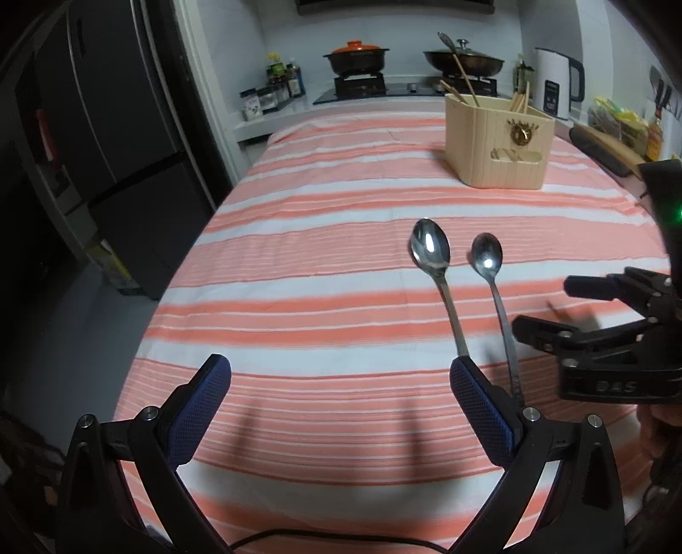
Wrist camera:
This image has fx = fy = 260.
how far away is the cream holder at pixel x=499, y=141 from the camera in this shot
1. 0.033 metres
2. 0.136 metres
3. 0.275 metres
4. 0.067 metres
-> 3
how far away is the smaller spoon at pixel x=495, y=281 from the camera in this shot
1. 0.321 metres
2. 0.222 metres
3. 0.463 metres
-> 2
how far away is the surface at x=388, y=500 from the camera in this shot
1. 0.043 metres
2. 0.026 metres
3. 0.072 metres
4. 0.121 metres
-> 4
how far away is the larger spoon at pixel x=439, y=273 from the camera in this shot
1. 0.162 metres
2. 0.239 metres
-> 2
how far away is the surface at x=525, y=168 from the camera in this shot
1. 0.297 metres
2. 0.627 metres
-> 1
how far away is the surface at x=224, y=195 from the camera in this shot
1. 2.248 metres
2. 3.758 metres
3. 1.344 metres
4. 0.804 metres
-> 4
